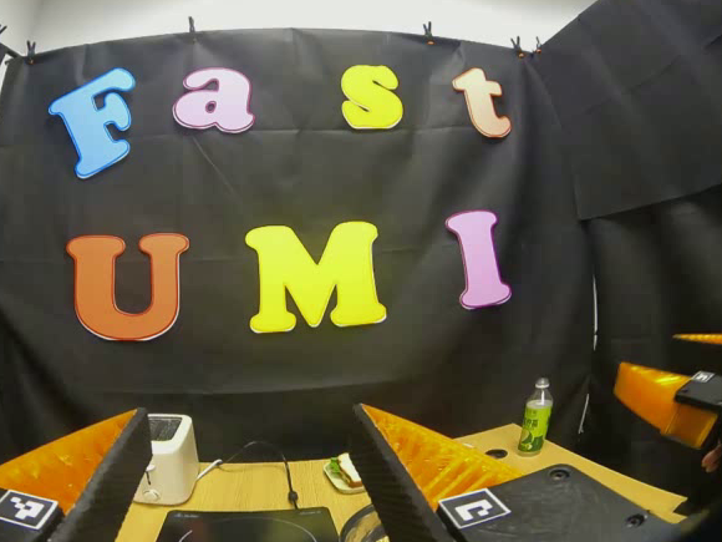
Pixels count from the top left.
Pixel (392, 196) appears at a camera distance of 109.0 cm.
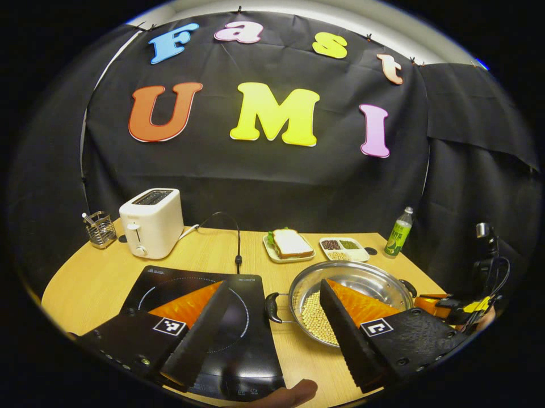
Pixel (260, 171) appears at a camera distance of 69.3 cm.
